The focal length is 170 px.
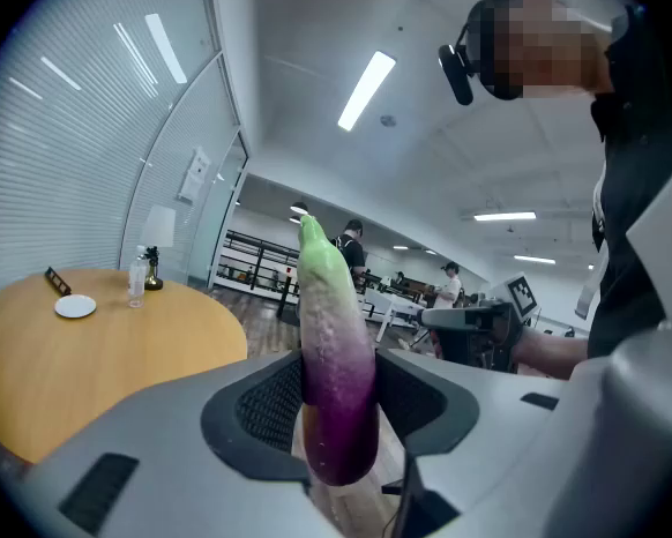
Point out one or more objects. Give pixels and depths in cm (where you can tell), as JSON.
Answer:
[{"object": "purple eggplant", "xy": [335, 370], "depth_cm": 8.9}, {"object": "clear bottle", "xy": [136, 282]}]

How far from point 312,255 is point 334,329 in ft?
0.143

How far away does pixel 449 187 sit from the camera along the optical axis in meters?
3.318

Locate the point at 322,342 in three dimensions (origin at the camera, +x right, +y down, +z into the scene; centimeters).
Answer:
(-0.7, 4.1, 9.3)

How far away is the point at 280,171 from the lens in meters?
2.875

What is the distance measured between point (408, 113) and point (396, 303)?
2.975 metres

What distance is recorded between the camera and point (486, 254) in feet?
14.090

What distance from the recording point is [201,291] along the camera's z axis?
7.903ft

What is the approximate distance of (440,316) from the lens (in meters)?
0.231

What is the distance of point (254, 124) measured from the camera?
2.060 metres

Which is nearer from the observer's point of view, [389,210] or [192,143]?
[192,143]

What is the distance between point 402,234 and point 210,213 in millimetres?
3514

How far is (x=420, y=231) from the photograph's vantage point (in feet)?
11.920

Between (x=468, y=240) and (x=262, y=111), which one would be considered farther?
(x=468, y=240)

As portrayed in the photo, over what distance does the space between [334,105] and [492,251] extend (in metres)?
5.795

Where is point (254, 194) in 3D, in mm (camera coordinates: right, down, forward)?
(-2143, -1947, 4133)

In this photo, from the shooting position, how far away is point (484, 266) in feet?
14.023

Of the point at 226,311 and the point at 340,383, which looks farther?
the point at 226,311
